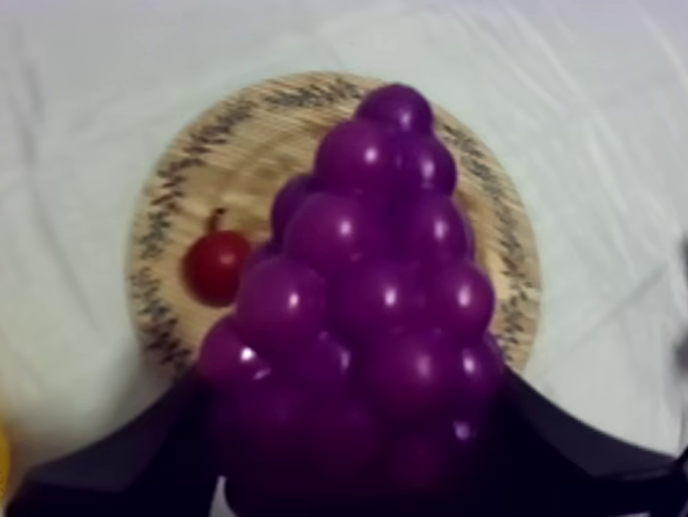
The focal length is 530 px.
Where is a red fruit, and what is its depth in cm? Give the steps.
Pixel: (217, 256)
Opposite edges: (196, 296), (240, 233)
Apparent size = sqrt((240 - 196)^2 + (296 - 233)^2) = 77 px
Real size: about 5.4 cm
Distance from the camera = focal length * real size / apparent size = 530 * 5.4 / 77 = 37.2 cm
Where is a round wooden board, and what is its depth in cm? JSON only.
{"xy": [246, 146], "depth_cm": 41.7}
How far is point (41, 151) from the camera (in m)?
0.390
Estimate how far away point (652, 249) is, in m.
0.479
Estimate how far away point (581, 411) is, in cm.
41.2
